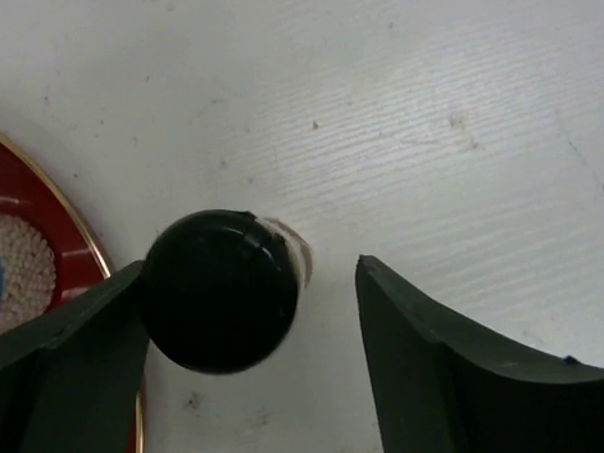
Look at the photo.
So how far away from us is the black cap near (221, 293) in this picture?
[A] 12.3cm [B] 23.0cm
Answer: A
Which object lies further away from the lens, the point at (135, 377) or the point at (332, 132)?
[A] the point at (135, 377) [B] the point at (332, 132)
Answer: B
The point at (144, 345) and the point at (149, 75): how much farther off is the second one?
[A] 15.4cm [B] 9.6cm
Answer: B
What is the depth value of the point at (162, 410)?
[A] 47.4cm [B] 23.2cm
Answer: B
Given the point at (341, 268) and the point at (437, 325), return the one farther from the camera.
[A] the point at (341, 268) [B] the point at (437, 325)
Answer: A
Report the point-to-point distance between the point at (144, 345) and the black cap near (221, 293).
[A] 14.1cm [B] 3.1cm [C] 8.5cm [D] 5.1cm
Answer: B
